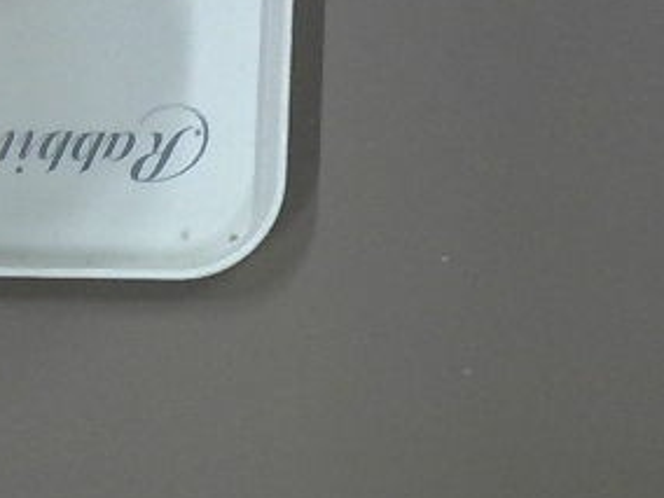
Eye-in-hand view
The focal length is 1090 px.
> Depth reading at the surface at column 244, row 47? (in centimeters) Roughly is fine. Digits only.
39
> Depth reading at the surface at column 400, row 237? (in centimeters) Roughly is fine. Digits only.
38
> Depth reading at the surface at column 251, row 181? (in centimeters) Roughly is fine. Digits only.
38
> Depth reading at the surface at column 389, row 321? (in centimeters) Roughly is fine. Digits only.
37
> Depth reading at the surface at column 578, row 78? (in centimeters) Roughly is fine. Digits only.
38
